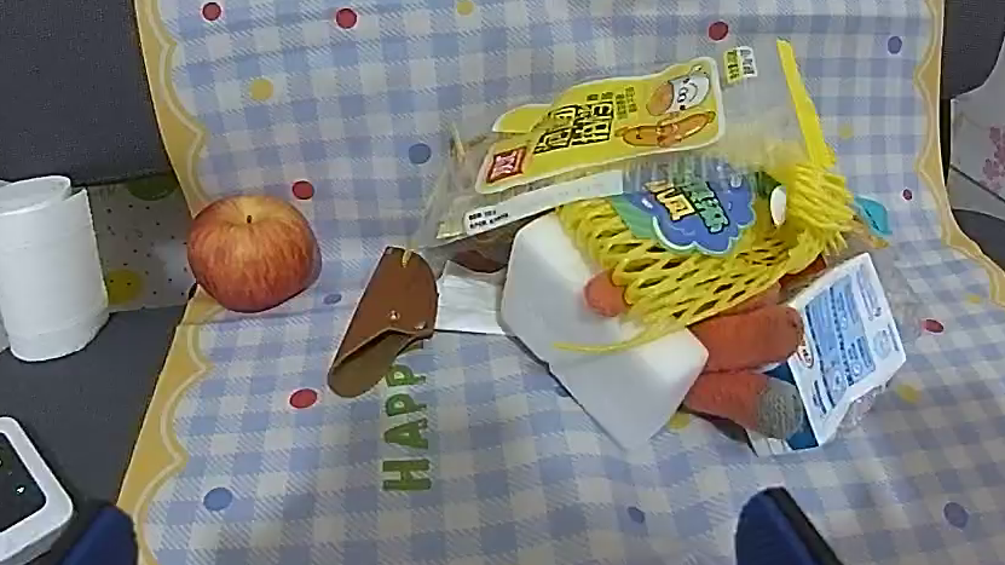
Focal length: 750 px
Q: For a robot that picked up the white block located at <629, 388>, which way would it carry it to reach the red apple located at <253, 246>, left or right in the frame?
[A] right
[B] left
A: B
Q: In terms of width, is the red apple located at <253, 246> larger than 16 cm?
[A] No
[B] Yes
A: A
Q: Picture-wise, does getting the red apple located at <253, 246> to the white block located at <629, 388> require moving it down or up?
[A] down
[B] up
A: A
